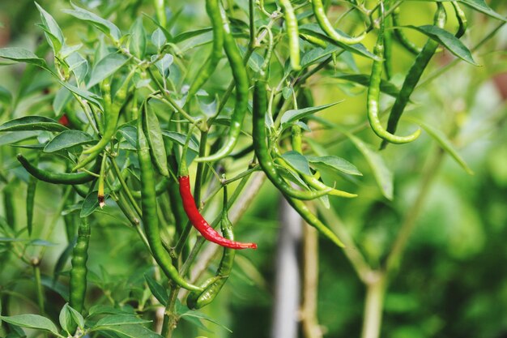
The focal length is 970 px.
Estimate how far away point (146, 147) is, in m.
0.586
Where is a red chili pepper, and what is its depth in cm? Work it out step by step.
Pixel: (202, 221)
Edge pixels: (179, 178), (232, 248)
Size in pixels = √((232 − 179)² + (248 − 178)²) = 88 px
Physical size ≈ 5.5 cm
Depth = focal length × physical size ÷ size in pixels = 970 × 5.5 ÷ 88 = 60.6 cm
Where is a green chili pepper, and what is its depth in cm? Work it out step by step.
Pixel: (152, 212)
Edge pixels: (138, 120), (180, 285)
Size in pixels = √((180 − 138)² + (285 − 120)²) = 170 px
Physical size ≈ 10.5 cm
Depth = focal length × physical size ÷ size in pixels = 970 × 10.5 ÷ 170 = 59.9 cm
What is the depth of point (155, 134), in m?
0.587
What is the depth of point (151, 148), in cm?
58.9
